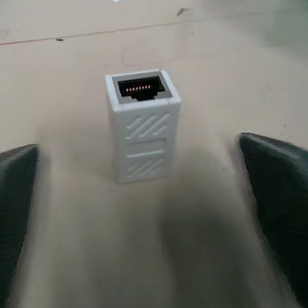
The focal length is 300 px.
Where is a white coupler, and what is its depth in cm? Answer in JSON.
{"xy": [142, 125], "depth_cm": 9.0}
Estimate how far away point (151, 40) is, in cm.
16.8
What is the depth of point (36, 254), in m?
0.086
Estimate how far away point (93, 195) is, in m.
0.098
